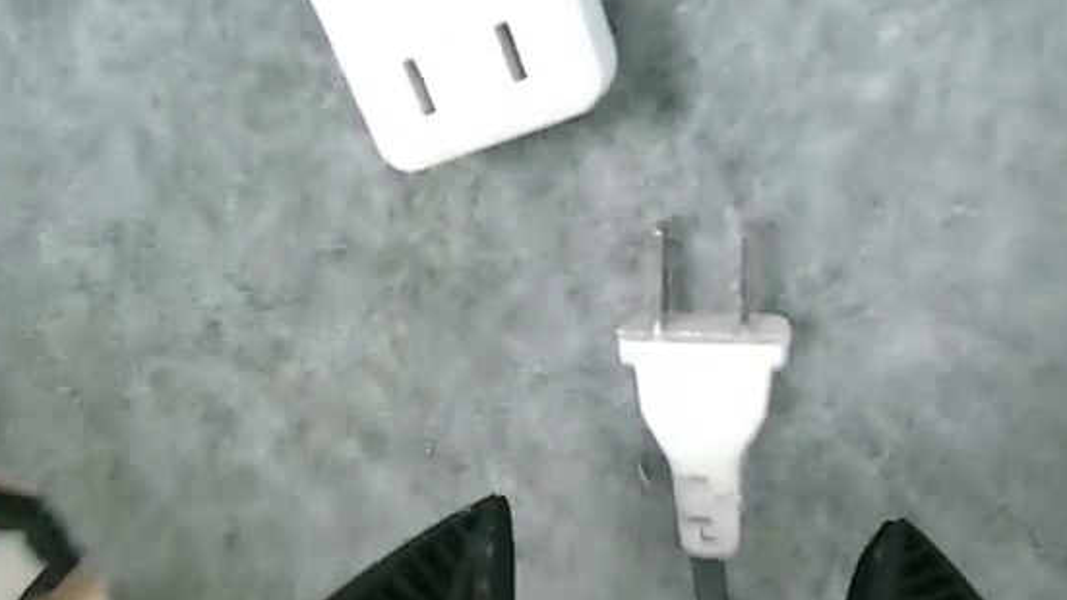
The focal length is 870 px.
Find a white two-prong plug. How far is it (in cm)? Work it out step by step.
Position in the image: (703, 366)
Opposite edges: (634, 371), (767, 406)
Apparent span = sqrt((767 - 634)^2 + (406 - 371)^2) = 138 px
True span ≈ 2.0 cm
Depth = focal length * true span / apparent span = 870 * 2.0 / 138 = 12.6 cm
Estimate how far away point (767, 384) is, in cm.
12.7
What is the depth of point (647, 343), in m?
0.127
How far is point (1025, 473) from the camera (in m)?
0.136
